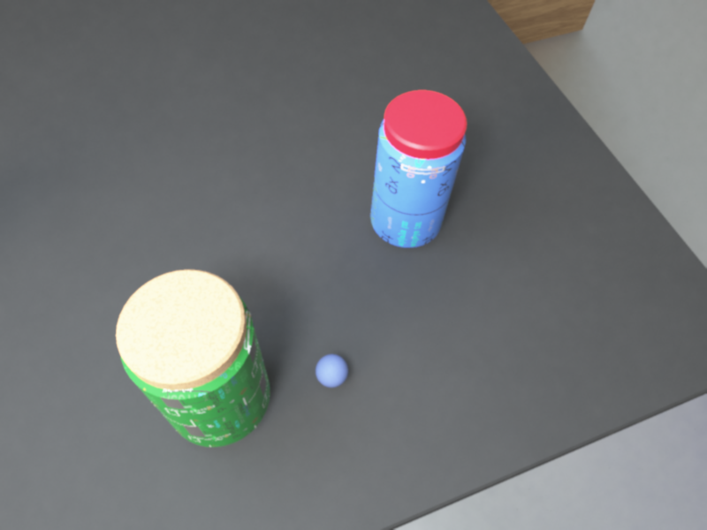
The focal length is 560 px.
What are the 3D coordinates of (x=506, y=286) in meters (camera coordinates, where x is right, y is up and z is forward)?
(0.146, -0.021, 0.536)

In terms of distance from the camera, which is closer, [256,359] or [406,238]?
[256,359]

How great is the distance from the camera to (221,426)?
402 millimetres

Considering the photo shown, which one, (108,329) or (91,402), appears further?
(108,329)

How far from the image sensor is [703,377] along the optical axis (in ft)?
1.624

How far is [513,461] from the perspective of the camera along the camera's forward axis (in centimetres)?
45.2

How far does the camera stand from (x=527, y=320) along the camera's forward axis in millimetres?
518

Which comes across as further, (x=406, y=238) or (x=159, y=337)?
(x=406, y=238)

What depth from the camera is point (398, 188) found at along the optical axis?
0.478 m

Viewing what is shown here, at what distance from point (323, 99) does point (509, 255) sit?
28.3cm

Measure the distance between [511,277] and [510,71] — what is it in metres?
0.298

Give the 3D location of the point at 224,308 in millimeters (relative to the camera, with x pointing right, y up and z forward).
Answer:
(-80, -27, 351)

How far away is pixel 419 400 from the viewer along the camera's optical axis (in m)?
0.475

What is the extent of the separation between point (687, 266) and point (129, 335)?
514 millimetres

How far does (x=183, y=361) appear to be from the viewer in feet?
1.089

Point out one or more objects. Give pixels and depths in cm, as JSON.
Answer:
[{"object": "ball", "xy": [331, 370], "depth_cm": 45.8}, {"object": "jar", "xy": [416, 166], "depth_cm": 44.8}]

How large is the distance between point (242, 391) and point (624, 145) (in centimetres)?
154.2

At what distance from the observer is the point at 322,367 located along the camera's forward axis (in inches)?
18.18
